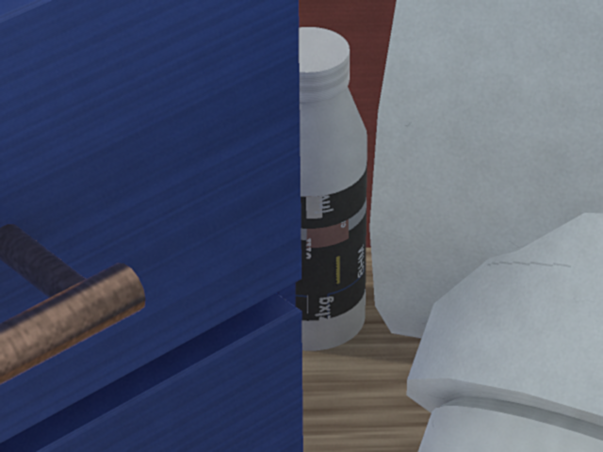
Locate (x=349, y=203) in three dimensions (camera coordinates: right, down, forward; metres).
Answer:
(0.018, -0.008, 0.922)

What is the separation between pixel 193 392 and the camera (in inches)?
23.46

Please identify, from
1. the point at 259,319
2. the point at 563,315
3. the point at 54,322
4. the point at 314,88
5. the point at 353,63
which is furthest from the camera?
the point at 353,63

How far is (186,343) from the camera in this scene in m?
0.599

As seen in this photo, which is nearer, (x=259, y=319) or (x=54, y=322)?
(x=54, y=322)

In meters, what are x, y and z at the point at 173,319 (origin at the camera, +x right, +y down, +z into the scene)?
(-0.030, 0.022, 0.578)

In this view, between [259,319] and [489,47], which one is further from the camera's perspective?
[259,319]

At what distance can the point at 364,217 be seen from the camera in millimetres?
938

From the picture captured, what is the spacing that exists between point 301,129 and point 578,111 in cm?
46.1

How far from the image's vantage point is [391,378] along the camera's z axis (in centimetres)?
94.4

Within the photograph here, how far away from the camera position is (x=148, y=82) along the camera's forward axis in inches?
21.07

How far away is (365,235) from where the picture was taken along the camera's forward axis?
3.099ft

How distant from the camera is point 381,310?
0.480 meters

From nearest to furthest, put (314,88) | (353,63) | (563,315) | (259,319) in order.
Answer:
(563,315) < (259,319) < (314,88) < (353,63)

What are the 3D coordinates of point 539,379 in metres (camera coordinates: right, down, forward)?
(0.042, 0.027, 0.440)

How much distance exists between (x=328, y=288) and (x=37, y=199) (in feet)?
1.371

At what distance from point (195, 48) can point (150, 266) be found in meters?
0.055

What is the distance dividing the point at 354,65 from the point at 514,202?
88.2cm

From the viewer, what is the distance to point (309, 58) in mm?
894

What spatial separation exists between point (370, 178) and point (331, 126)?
47.2 cm

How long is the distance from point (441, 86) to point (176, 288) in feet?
0.468

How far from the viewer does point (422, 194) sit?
0.454 m

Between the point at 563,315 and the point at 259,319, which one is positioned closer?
the point at 563,315
